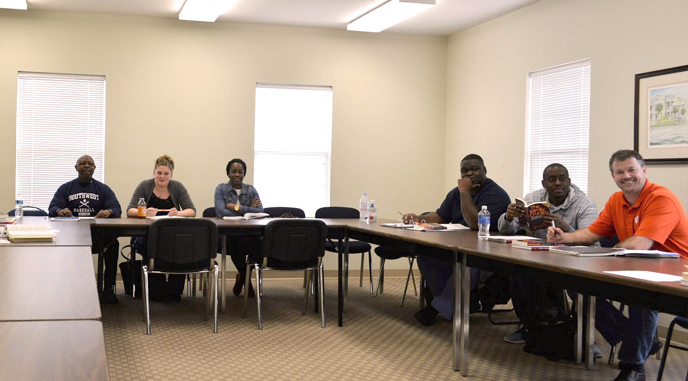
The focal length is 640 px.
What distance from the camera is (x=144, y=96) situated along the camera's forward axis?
663 cm

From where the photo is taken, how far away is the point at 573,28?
543 centimetres

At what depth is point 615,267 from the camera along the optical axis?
2.45 metres

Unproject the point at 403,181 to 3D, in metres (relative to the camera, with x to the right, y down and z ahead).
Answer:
(0.70, -0.10, 7.40)

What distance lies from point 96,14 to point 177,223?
3.26m

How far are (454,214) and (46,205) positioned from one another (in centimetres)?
422

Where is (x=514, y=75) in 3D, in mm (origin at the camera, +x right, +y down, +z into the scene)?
(1665, -1128, 6219)

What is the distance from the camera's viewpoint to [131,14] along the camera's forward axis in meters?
6.53

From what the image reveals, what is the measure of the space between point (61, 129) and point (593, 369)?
5.48m

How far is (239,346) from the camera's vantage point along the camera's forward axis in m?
4.07

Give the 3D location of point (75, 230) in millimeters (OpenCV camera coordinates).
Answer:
(-1657, 245, 3928)

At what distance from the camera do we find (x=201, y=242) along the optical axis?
14.5ft

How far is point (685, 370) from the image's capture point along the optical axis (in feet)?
12.1

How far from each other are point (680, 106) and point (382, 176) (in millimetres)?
3515

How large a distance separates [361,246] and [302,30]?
102 inches

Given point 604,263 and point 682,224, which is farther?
point 682,224

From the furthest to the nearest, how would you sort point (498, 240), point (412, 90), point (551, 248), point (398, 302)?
point (412, 90), point (398, 302), point (498, 240), point (551, 248)

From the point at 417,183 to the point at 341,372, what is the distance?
4.18 metres

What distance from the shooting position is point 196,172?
677 centimetres

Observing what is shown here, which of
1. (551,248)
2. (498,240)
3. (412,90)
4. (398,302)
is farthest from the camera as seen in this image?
(412,90)

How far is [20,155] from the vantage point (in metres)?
6.44

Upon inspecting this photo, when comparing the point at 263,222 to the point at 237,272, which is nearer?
the point at 263,222
